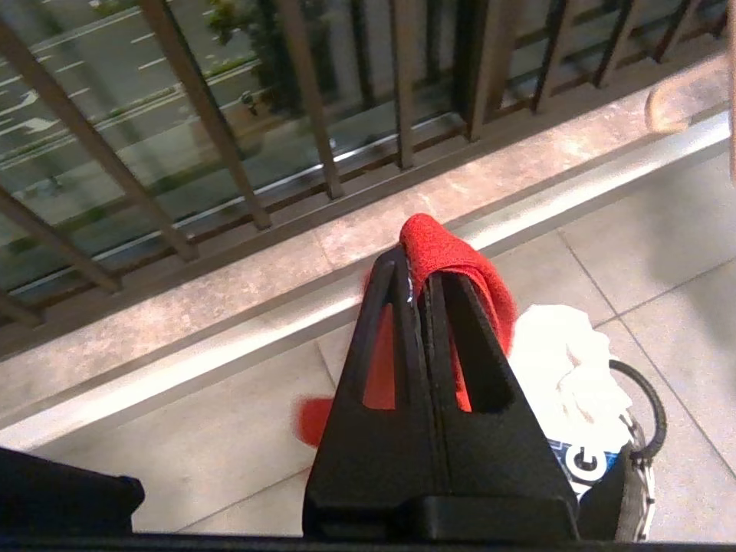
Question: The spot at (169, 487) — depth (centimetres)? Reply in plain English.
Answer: Estimated at 102.1 centimeters.

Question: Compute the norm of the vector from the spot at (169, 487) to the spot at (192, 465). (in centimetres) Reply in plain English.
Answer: Around 5.8 centimeters.

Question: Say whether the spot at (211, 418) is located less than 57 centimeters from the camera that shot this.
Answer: no

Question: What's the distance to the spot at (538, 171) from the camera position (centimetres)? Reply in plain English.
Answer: Estimated at 91.0 centimeters.

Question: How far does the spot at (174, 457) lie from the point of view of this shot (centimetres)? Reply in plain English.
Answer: 104.4 centimeters or so.

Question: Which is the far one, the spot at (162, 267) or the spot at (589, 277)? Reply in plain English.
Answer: The spot at (589, 277) is deeper.

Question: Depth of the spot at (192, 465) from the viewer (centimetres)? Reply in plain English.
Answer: About 103.7 centimeters.

